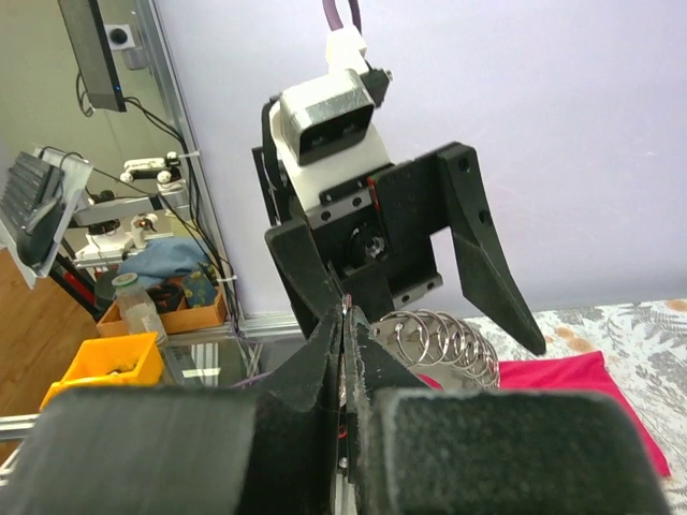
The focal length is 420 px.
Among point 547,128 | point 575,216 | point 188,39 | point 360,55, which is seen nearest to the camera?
point 360,55

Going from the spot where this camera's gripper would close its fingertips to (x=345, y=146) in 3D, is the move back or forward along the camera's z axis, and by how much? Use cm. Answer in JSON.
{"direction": "forward", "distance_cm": 7.9}

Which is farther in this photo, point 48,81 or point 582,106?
point 48,81

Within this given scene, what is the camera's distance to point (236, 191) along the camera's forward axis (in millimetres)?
802

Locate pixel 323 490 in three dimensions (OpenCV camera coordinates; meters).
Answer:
(-0.004, 0.037, 0.067)

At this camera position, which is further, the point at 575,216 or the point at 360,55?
the point at 575,216

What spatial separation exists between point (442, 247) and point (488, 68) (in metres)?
0.332

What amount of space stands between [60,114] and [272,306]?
2.028 meters

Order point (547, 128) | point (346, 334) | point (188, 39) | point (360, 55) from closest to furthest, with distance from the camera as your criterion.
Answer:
point (346, 334)
point (360, 55)
point (188, 39)
point (547, 128)

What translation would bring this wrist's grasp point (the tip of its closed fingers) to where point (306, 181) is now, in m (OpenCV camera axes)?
(-0.021, -0.062, 0.076)

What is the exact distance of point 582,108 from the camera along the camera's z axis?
721 mm

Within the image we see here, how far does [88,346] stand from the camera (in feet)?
2.577

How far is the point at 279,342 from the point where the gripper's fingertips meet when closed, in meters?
0.751

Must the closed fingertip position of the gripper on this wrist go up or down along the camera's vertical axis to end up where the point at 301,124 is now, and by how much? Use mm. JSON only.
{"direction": "up", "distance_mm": 82}

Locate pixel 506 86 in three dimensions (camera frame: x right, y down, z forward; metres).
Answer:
(0.270, -0.299, 0.709)

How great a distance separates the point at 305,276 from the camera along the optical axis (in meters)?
0.215

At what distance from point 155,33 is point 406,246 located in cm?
64.3

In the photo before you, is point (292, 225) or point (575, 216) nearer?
point (292, 225)

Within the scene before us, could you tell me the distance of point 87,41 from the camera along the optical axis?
0.589 m

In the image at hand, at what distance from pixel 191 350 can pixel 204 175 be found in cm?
35.8

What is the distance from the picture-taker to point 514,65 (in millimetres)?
693

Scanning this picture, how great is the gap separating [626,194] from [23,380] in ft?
7.544

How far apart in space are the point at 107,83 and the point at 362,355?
0.643 meters

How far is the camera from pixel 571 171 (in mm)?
771

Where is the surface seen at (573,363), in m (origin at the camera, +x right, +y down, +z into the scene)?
(0.357, 0.159, 0.657)

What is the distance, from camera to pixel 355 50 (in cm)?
20.5

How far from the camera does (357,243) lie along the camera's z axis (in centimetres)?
25.3
